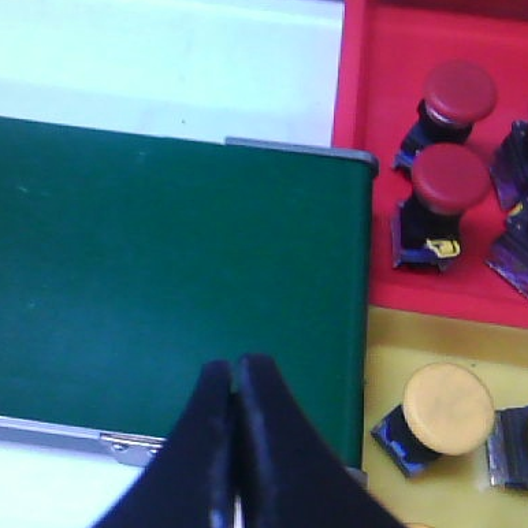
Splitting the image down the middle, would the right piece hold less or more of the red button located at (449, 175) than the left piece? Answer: more
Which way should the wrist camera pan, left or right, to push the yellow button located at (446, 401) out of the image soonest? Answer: left
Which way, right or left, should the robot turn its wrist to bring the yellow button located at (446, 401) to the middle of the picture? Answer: right
